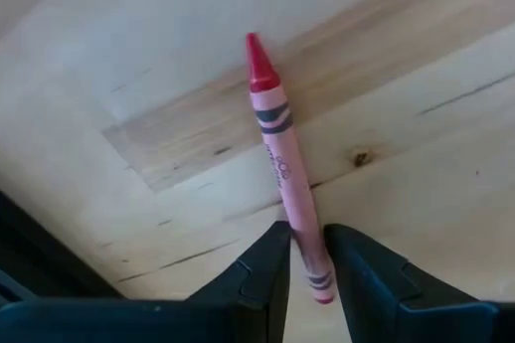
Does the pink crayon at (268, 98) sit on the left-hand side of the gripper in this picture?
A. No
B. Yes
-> B
